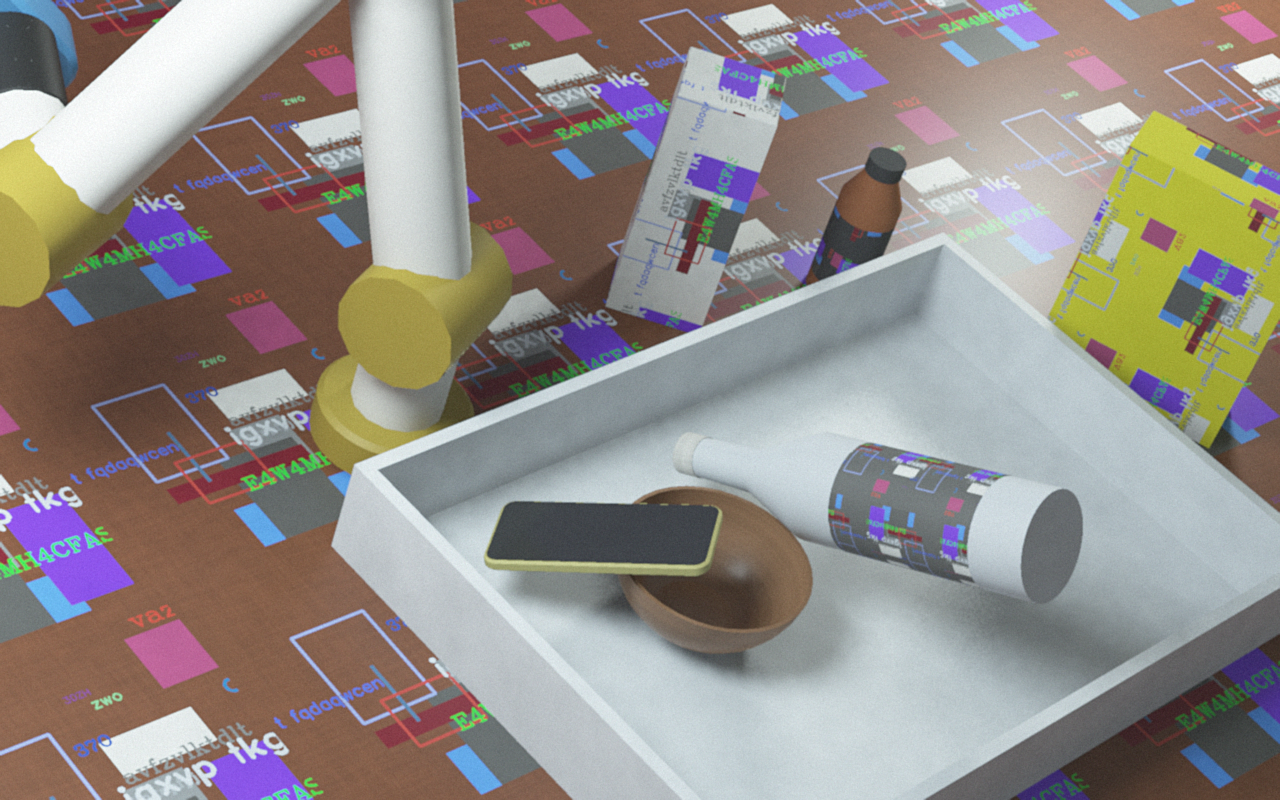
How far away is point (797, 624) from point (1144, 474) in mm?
347

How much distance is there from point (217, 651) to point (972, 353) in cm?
71.5

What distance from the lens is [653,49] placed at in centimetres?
243.4

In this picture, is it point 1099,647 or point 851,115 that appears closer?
point 1099,647

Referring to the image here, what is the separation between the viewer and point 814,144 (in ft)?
7.84

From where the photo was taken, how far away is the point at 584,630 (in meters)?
1.87

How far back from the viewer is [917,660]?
193.6 centimetres

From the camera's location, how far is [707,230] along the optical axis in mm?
2085

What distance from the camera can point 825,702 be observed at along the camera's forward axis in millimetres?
1880

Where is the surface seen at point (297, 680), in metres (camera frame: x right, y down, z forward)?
(-0.216, 0.177, 1.769)

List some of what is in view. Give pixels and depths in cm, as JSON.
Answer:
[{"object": "phone", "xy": [604, 538], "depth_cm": 184.6}]

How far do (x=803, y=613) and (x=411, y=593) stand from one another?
0.29m

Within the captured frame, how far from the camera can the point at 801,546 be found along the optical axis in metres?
1.91

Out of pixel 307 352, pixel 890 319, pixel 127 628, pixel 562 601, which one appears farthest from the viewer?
pixel 890 319

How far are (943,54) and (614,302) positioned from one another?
1.871 ft

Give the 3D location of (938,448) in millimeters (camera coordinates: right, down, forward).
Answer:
(225, 37, 2119)

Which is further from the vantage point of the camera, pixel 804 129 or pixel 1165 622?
pixel 804 129

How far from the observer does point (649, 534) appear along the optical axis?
6.054 ft
